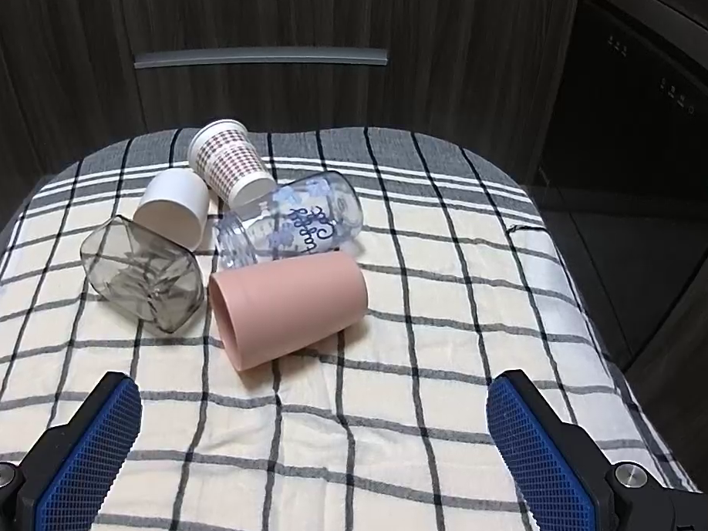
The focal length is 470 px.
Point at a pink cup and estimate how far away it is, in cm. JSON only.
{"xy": [282, 307], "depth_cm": 32.7}
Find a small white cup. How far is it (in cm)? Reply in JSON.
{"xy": [171, 209], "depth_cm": 41.5}
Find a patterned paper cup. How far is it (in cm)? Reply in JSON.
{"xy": [222, 153], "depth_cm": 47.6}
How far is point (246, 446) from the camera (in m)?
0.306
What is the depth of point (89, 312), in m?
0.395
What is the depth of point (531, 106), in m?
1.025
